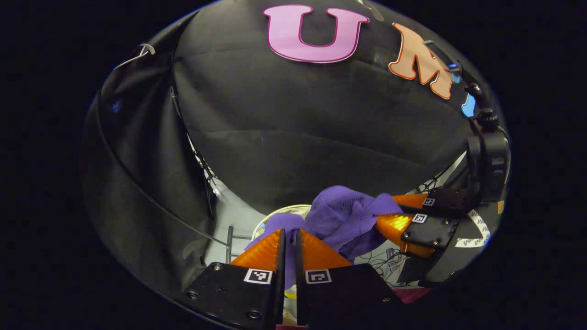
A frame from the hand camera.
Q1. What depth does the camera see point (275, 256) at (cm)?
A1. It's 9.0 cm away.

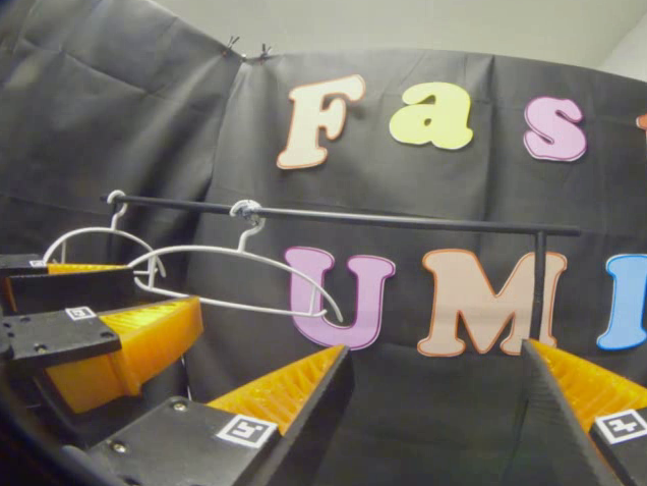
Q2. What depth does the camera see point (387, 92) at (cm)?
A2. It's 87.7 cm away.

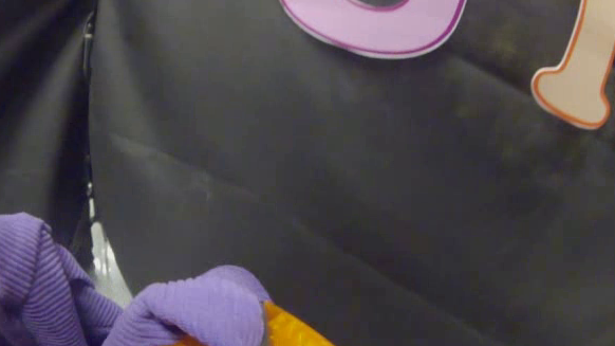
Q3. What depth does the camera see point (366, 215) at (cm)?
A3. It's 48.6 cm away.

